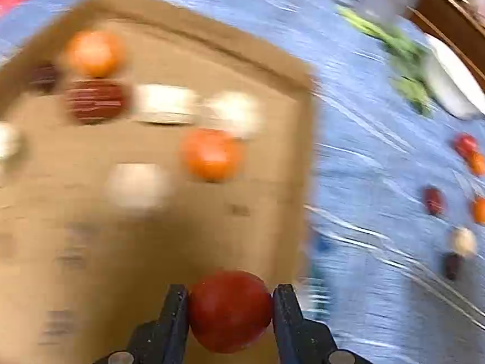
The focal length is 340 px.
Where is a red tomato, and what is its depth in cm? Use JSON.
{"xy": [231, 306], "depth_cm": 10.9}
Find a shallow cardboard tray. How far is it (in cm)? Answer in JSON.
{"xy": [34, 276], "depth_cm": 15.1}
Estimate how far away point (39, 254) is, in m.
0.157
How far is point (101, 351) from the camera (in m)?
0.148
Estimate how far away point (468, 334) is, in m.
0.253
